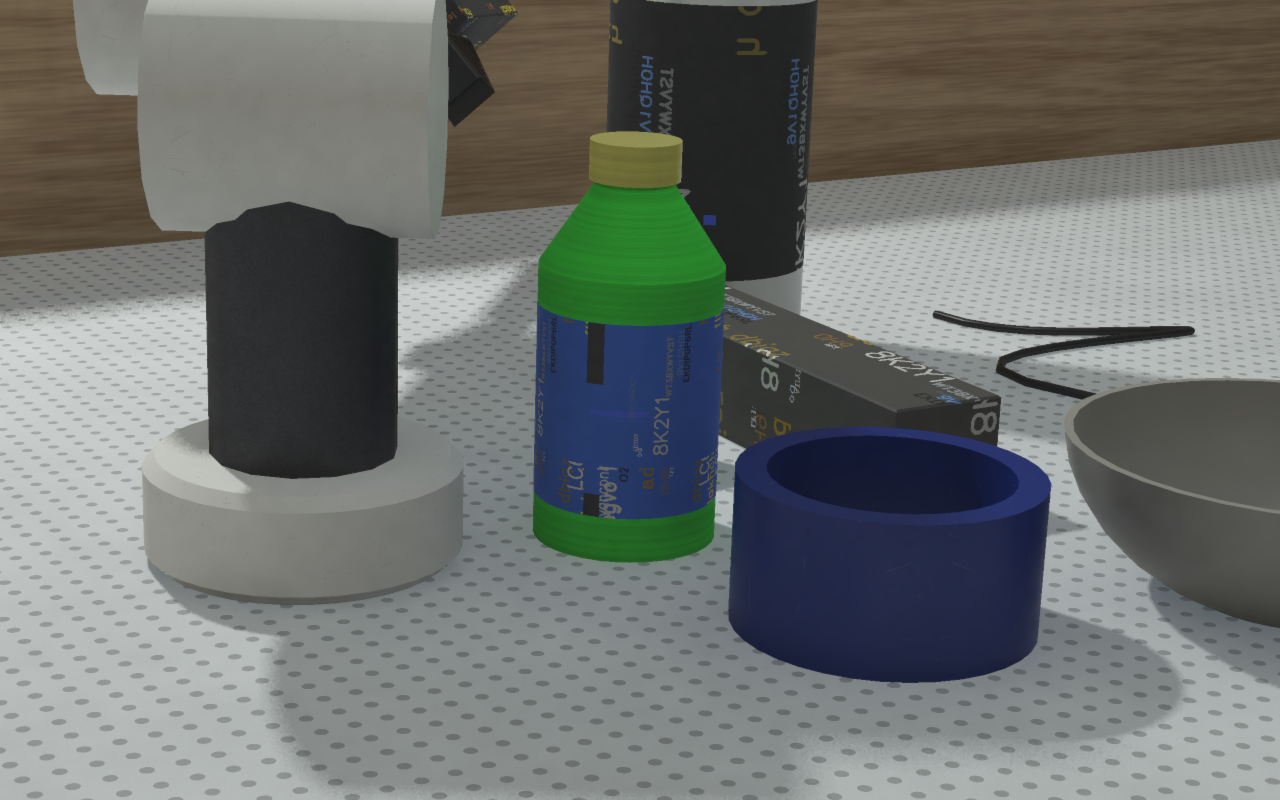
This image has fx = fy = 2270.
Q: will need to grip the roll of tape at <888, 565>, how wide is it
In millimetres, please.
A: 92mm
Q: Find the true width of the bottle at <628, 364>. In millimetres, please.
A: 60mm
Q: Tell me the distance between the camera and the roll of tape at <888, 565>. In millimetres, please.
A: 644mm
Q: How long do you think the bottle at <628, 364> is (millimetres)?
A: 139mm
